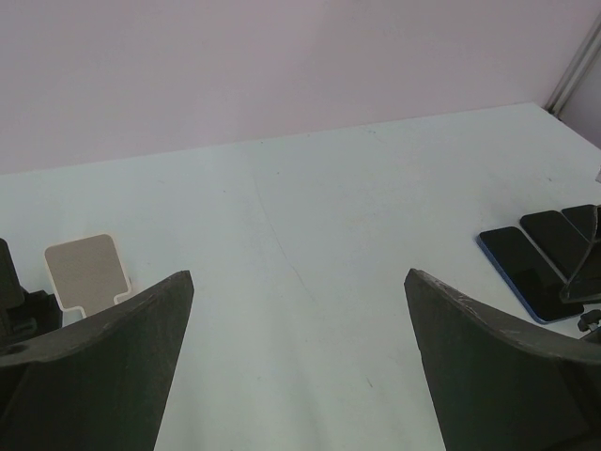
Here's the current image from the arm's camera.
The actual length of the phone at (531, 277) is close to 5.7in.
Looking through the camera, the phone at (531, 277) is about 19.2in away.
